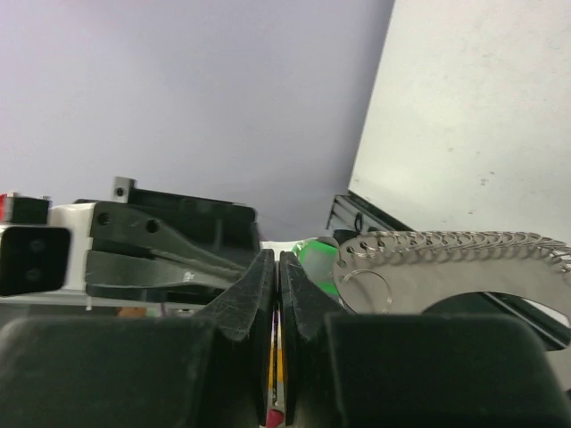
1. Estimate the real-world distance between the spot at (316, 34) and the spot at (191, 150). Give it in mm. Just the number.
357
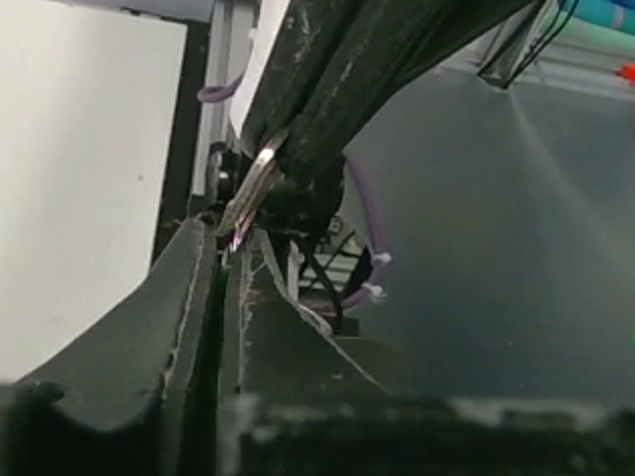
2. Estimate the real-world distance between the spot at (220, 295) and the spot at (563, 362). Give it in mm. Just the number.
580
